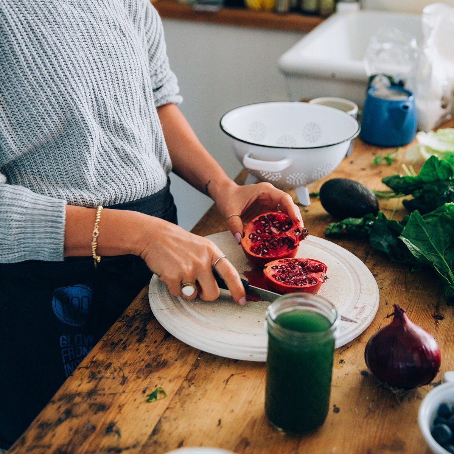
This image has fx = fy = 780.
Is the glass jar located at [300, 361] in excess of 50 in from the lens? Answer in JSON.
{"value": false}
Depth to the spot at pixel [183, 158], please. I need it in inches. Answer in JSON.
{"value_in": 46.4}
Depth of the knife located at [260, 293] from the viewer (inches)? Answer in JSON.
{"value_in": 36.3}
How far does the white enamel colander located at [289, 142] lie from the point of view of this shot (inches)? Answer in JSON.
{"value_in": 51.1}
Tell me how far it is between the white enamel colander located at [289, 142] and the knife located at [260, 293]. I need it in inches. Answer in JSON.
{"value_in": 17.3}
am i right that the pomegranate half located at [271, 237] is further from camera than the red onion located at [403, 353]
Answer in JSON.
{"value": true}
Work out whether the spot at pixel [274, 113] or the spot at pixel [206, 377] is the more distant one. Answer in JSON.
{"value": "spot at pixel [274, 113]"}
